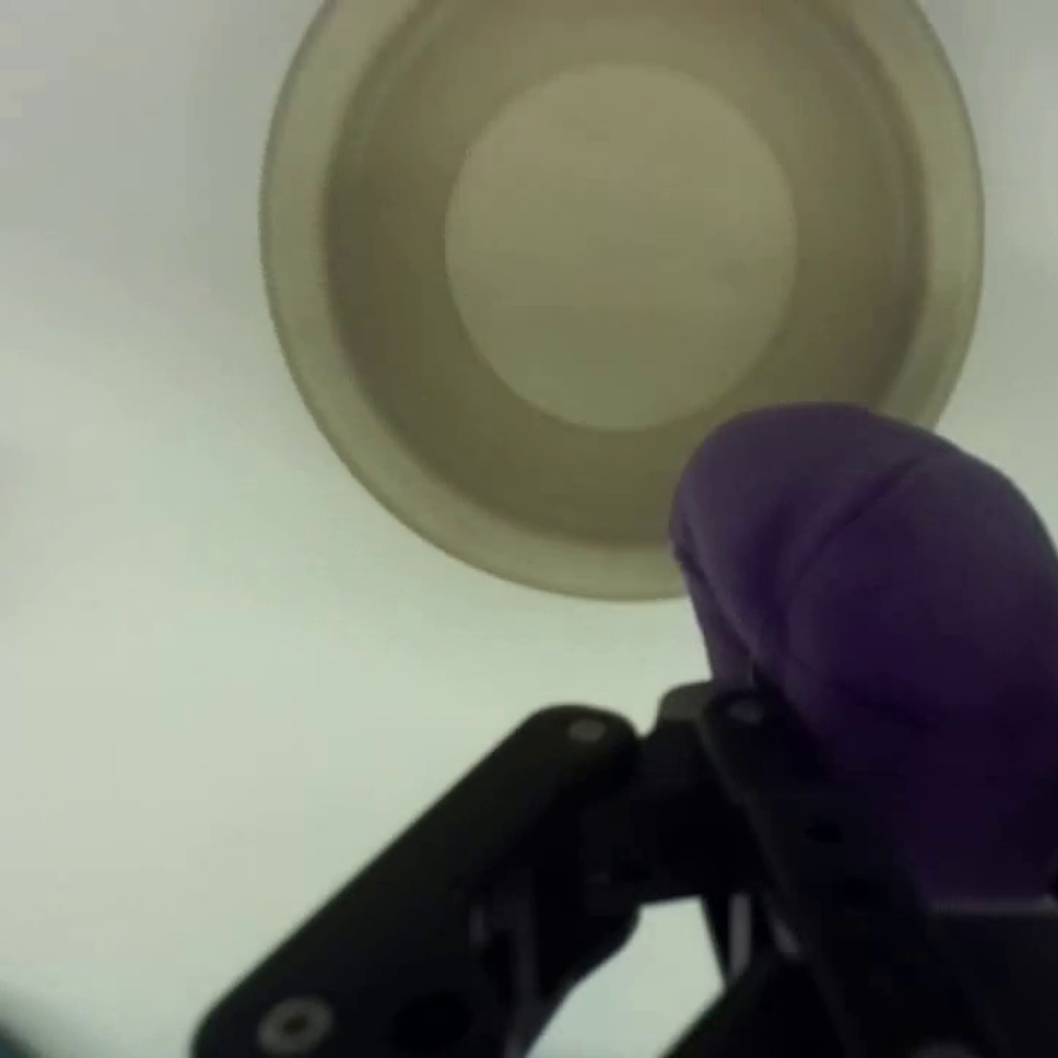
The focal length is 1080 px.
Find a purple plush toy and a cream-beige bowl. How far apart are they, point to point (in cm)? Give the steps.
Purple plush toy: at (882, 592), depth ~ 12.8 cm
Cream-beige bowl: at (620, 222), depth ~ 26.3 cm
Difference in the image plane ~ 9.1 cm
Depth difference = 26.3 - 12.8 = 13.5 cm
Distance = sqrt(difference in the image plane**2 + depth difference**2) = sqrt(9.1**2 + 13.5**2) = 16.3 cm
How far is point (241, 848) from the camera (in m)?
0.294
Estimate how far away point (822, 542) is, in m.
0.134
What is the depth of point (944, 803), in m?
0.123
